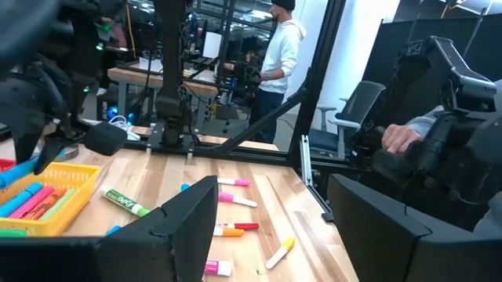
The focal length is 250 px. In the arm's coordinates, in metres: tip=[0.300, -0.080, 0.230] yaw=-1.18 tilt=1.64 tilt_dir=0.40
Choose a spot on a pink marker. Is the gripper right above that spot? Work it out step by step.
Pink marker: pixel (25, 208)
Going straight down, the gripper lands: below the picture
Gap right in the picture: about -0.317 m
Gap up in the picture: about 0.227 m
Picture right, in the arm's axes = (cos(yaw), sin(yaw)) = (cos(-1.18), sin(-1.18)) = (0.381, -0.925)
Picture up, in the arm's axes = (-sin(yaw), cos(yaw)) = (0.925, 0.381)
Move = gap right * picture right + gap up * picture up = -0.317 * (0.381, -0.925) + 0.227 * (0.925, 0.381) = (0.089, 0.380) m
Goal = tip + move = (0.300, -0.080) + (0.089, 0.380) = (0.389, 0.300) m
Distance to move = sqrt(0.089^2 + 0.380^2) = 0.390 m
Lined up (within 0.02 m)? 0.390 >= 0.02, so no
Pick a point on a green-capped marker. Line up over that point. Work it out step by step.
Green-capped marker: pixel (114, 196)
Going straight down, the gripper lands: below the picture
Gap right in the picture: about -0.227 m
Gap up in the picture: about 0.303 m
Picture right, in the arm's axes = (cos(yaw), sin(yaw)) = (cos(-1.18), sin(-1.18)) = (0.381, -0.925)
Picture up, in the arm's axes = (-sin(yaw), cos(yaw)) = (0.925, 0.381)
Move = gap right * picture right + gap up * picture up = -0.227 * (0.381, -0.925) + 0.303 * (0.925, 0.381) = (0.194, 0.325) m
Goal = tip + move = (0.300, -0.080) + (0.194, 0.325) = (0.494, 0.245) m
Distance to move = sqrt(0.194^2 + 0.325^2) = 0.378 m
Lined up already (within 0.02 m)? 0.378 >= 0.02, so no
